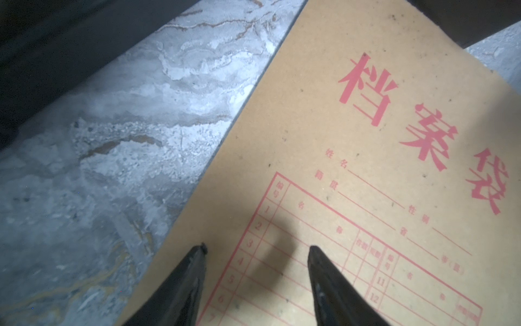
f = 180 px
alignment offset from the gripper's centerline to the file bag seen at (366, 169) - 6.9 cm right / 2.9 cm up
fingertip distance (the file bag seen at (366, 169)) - 8.3 cm
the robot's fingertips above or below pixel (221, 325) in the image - above
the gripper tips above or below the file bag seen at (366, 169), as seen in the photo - below
